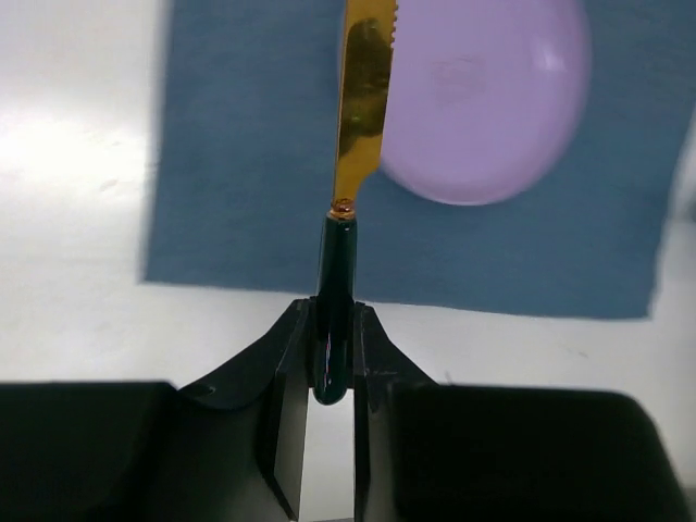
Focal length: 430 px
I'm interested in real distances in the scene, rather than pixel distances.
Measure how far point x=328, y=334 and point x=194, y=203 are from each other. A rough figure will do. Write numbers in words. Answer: Nineteen centimetres
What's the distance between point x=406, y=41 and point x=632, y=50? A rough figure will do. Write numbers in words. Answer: Twenty-two centimetres
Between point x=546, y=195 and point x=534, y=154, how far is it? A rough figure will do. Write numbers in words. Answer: Four centimetres
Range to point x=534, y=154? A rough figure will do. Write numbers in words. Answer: Thirty-five centimetres
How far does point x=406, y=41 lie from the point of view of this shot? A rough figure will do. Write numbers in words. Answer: Thirty-one centimetres
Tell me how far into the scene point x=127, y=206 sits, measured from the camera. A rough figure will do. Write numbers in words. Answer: Twenty-eight centimetres
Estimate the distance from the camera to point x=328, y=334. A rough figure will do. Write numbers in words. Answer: Fourteen centimetres
